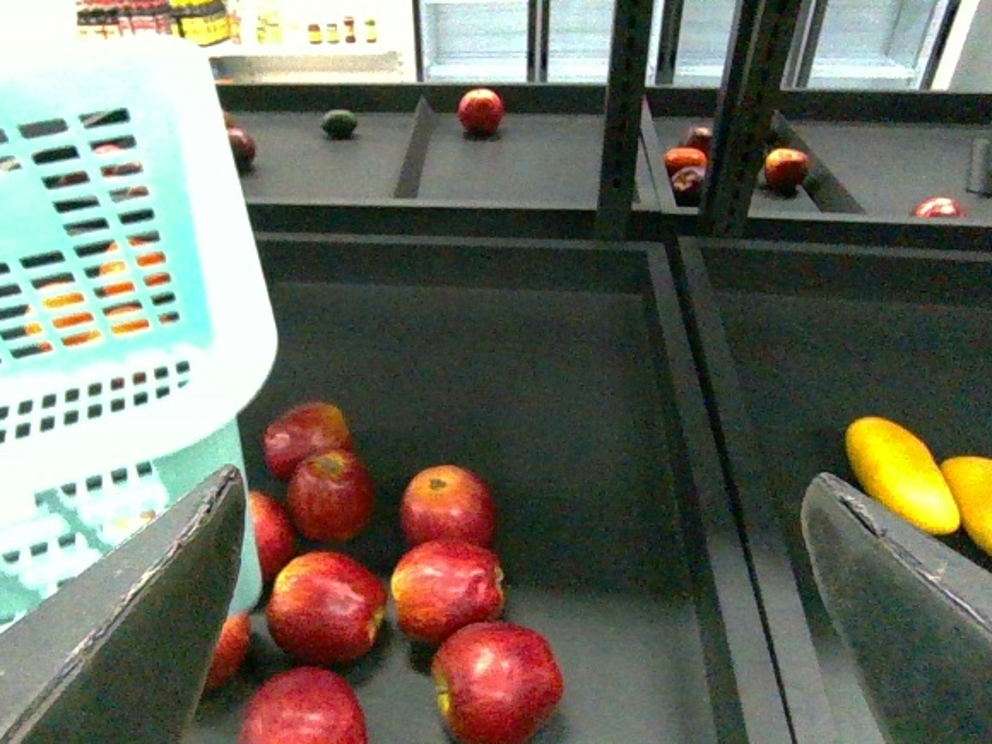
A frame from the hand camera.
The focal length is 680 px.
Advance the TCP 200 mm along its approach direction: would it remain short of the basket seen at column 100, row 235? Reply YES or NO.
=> YES
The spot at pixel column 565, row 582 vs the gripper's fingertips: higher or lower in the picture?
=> lower
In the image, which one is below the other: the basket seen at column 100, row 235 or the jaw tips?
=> the jaw tips
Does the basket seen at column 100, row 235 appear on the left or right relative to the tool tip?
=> left
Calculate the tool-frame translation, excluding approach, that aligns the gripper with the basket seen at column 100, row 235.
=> 231 mm left, 79 mm down
